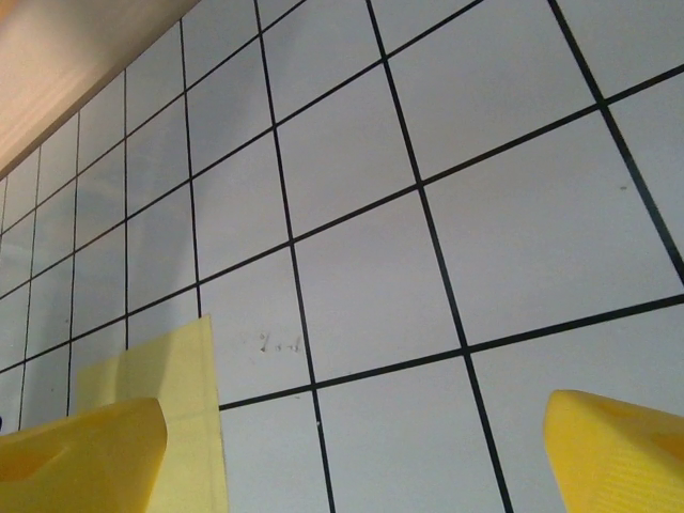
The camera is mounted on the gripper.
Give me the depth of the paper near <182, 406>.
32.6 centimetres
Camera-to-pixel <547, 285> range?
20.6 centimetres
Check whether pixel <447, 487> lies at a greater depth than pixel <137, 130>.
Nope
